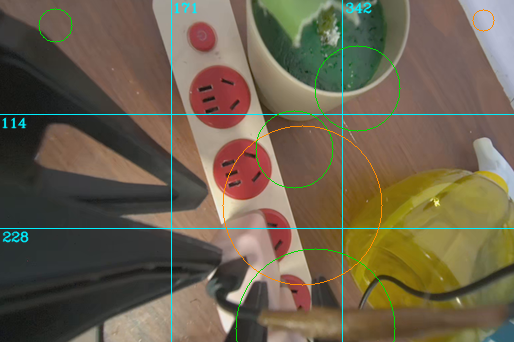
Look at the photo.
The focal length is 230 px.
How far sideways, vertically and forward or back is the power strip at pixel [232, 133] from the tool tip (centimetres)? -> The power strip at pixel [232, 133] is 3.2 cm left, 3.7 cm up and 8.0 cm forward.
